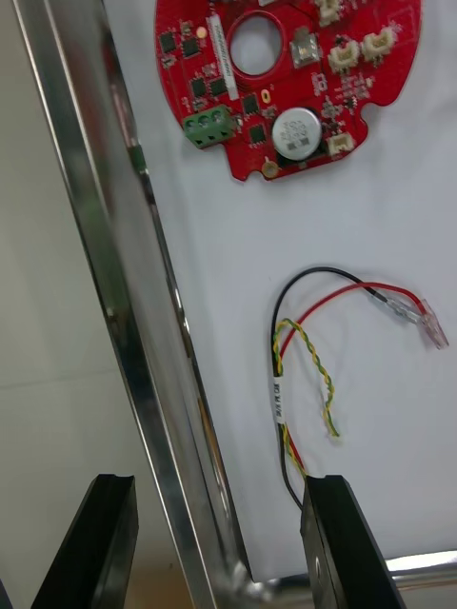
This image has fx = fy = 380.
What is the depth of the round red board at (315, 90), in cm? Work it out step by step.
Real span ≈ 8.5 cm
Edge pixels: (164, 90), (401, 90)
Span in pixels = 401 - 164 = 237 px
Depth = focal length × real span / span in pixels = 380 × 8.5 / 237 = 13.6 cm
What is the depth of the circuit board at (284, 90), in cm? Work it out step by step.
Real span ≈ 8.5 cm
Edge pixels: (164, 90), (401, 90)
Span in pixels = 401 - 164 = 237 px
Depth = focal length × real span / span in pixels = 380 × 8.5 / 237 = 13.6 cm
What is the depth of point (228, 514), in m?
0.190
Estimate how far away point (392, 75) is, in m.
0.126
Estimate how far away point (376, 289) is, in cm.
15.9
